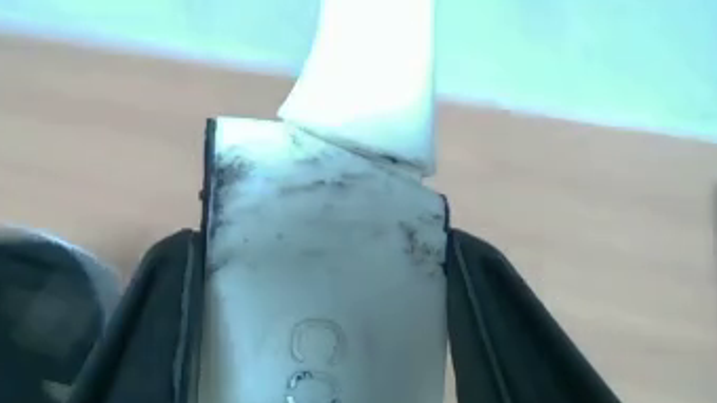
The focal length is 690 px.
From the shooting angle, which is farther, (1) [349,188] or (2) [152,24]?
(2) [152,24]

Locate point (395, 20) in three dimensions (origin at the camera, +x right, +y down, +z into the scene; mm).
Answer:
(8, -41, 162)

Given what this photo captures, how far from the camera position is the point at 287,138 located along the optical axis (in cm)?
14.4

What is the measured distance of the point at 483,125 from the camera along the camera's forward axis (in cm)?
66.9

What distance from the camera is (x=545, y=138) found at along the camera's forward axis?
2.169ft

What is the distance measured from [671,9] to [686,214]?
0.17 metres

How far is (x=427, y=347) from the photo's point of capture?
12.5 centimetres

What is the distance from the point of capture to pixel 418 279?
0.14 meters

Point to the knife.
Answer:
(325, 252)

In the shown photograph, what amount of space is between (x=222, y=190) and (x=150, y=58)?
2.149 ft

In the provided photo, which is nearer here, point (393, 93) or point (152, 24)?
point (393, 93)

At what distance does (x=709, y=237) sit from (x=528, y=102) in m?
0.19

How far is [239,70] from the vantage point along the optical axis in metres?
0.72

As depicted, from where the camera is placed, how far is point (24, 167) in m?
0.67

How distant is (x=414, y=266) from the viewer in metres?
0.14

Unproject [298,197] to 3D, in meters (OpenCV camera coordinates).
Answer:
(-0.012, -0.001, 0.139)

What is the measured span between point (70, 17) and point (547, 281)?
557mm

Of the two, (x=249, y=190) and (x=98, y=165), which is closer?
(x=249, y=190)
